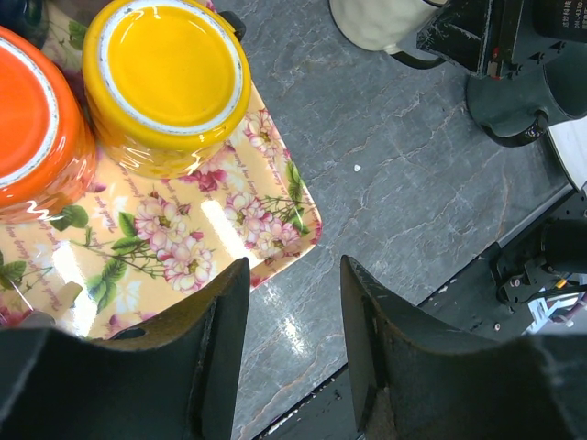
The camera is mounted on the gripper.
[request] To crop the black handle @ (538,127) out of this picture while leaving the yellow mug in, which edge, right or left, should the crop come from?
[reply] right
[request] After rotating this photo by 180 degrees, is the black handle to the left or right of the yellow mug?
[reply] left
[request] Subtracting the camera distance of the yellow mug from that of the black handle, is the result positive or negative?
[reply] positive
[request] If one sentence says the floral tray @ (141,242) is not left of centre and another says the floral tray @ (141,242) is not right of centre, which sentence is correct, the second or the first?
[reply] the second
